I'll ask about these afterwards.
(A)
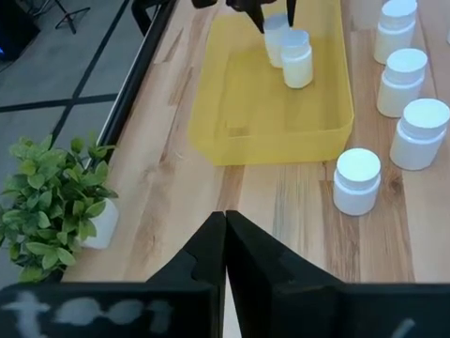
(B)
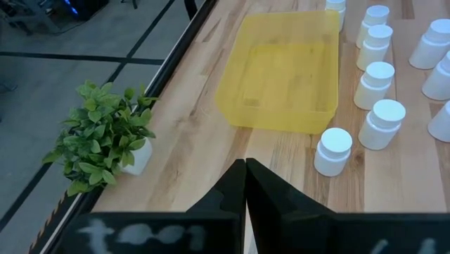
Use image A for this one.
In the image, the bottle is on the right.
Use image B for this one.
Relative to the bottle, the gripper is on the left.
